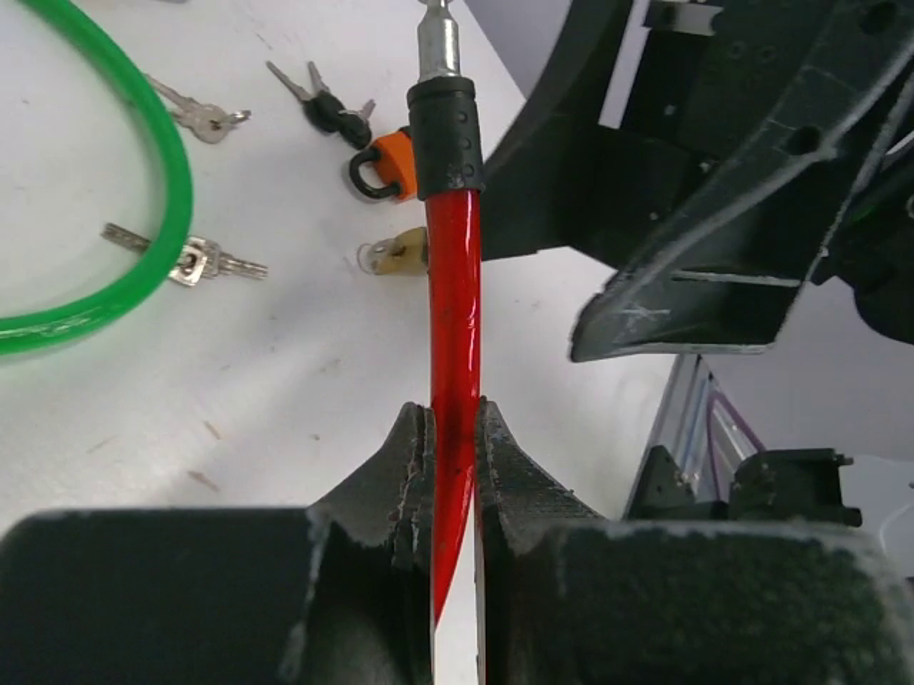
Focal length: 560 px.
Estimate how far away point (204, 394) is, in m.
0.240
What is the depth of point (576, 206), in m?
0.224
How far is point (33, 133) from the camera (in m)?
0.226
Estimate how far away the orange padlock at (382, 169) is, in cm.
36.4
